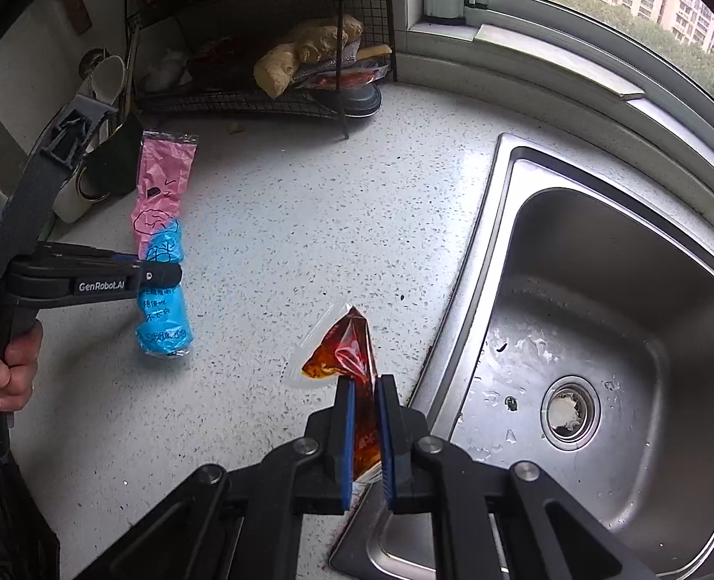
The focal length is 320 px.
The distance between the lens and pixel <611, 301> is 0.331 meters.
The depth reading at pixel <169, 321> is 0.169 meters.
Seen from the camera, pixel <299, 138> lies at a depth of 0.298 meters.
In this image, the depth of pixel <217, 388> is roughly 0.195 meters.
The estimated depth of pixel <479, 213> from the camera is 0.231 meters.
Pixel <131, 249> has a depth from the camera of 0.265 meters.
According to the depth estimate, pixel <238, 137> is 0.315 meters from the camera.
